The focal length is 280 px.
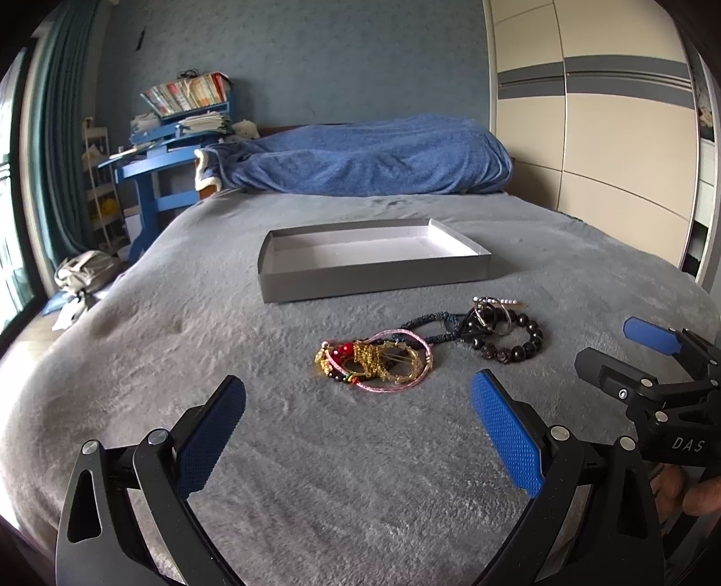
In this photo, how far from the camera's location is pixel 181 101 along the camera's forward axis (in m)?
1.197

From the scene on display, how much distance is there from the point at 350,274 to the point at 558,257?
42.5 centimetres

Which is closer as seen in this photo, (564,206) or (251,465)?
(251,465)

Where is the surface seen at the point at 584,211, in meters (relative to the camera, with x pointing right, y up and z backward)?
(1.241, 0.458, -1.153)

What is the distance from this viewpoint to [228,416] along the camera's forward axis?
0.296ft

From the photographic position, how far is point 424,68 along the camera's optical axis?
60.66 inches

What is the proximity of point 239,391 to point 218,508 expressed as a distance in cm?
8.1

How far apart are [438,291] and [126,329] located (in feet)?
1.242

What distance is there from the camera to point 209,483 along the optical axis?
0.387 feet

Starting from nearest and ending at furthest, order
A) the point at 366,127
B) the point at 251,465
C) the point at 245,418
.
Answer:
the point at 251,465
the point at 245,418
the point at 366,127

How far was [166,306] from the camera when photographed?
29.8cm

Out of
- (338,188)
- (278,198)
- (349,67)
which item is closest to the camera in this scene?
(278,198)

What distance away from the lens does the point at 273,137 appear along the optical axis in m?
1.268

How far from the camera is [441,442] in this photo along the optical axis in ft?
0.488

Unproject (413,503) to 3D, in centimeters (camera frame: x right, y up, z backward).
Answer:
(2.7, -10.8, -11.4)

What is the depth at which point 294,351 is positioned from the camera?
0.777 ft

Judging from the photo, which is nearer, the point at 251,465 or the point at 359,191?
the point at 251,465

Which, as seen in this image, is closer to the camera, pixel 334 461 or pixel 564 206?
pixel 334 461

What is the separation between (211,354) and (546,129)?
2004 mm

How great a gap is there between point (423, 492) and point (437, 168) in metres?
1.176

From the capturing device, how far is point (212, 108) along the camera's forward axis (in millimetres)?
1300

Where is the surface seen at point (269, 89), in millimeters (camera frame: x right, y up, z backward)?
(-604, 1368, -1456)

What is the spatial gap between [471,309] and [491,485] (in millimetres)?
188
